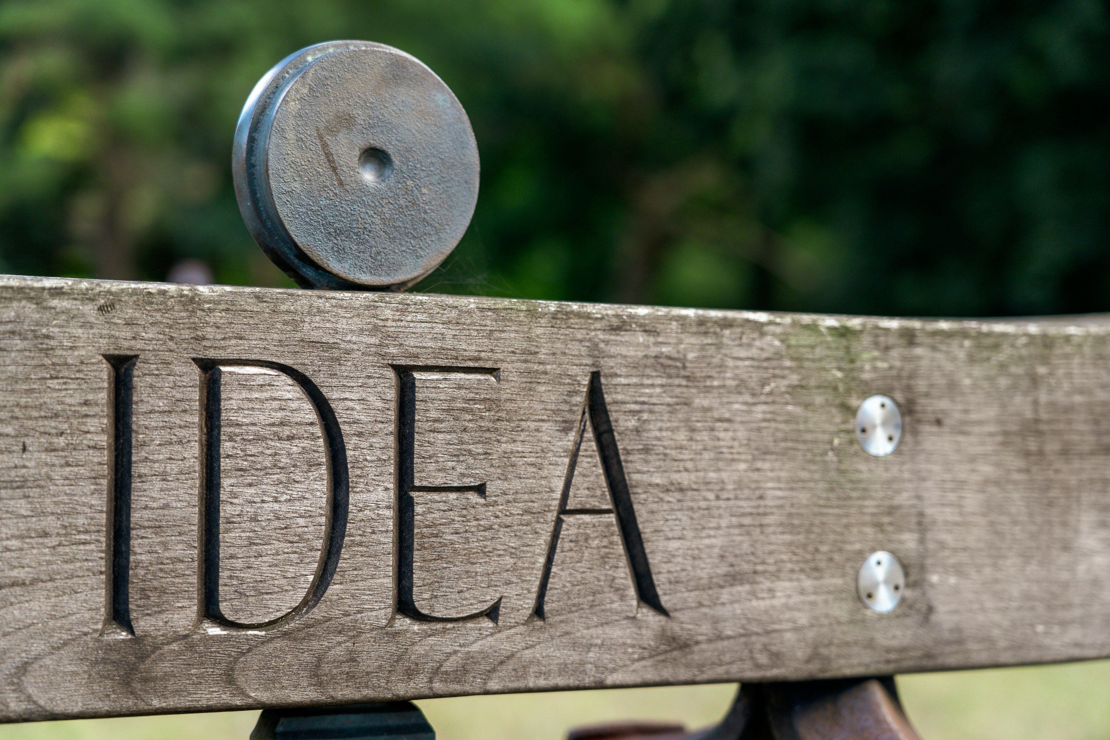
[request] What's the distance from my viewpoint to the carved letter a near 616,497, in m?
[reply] 0.392 m.
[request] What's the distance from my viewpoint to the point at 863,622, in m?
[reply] 0.418 m.
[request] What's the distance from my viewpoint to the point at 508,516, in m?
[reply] 0.378 m.
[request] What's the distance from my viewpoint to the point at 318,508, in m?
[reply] 0.361 m.
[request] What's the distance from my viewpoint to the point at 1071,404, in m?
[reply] 0.446 m.
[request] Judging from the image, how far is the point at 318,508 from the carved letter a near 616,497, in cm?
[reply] 8.2 cm.
